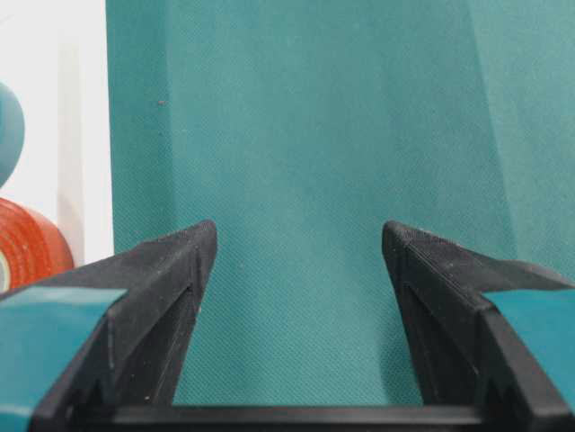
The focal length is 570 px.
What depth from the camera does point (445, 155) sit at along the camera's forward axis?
24.4cm

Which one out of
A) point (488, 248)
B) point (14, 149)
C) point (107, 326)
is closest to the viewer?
point (107, 326)

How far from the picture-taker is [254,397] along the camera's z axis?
0.762 ft

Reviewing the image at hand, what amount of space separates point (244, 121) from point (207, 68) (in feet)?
0.106

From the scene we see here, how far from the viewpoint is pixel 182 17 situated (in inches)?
10.70

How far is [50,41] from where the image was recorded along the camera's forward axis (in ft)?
0.906

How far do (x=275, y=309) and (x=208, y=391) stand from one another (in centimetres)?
4.3

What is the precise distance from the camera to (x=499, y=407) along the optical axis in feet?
0.281

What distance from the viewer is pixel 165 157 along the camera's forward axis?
258 millimetres

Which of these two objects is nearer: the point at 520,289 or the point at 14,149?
the point at 520,289

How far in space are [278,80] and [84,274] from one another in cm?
16.5

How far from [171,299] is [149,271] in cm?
1.8

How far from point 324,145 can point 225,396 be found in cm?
11.4

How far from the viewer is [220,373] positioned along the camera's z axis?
0.236 metres

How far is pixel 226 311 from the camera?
0.240m

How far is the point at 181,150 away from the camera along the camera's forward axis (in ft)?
0.846

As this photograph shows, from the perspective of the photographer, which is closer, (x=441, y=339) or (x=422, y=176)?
(x=441, y=339)

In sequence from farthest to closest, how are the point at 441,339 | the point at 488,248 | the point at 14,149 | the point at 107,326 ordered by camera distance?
the point at 14,149 > the point at 488,248 > the point at 441,339 > the point at 107,326

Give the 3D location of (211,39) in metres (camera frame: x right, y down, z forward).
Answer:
(-0.031, -0.081, 0.268)

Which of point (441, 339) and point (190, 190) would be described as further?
point (190, 190)

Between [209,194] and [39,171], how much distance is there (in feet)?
0.266

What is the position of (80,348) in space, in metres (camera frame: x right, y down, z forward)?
(-0.032, 0.022, 0.091)

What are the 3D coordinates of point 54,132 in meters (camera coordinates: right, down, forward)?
(-0.105, -0.037, 0.266)
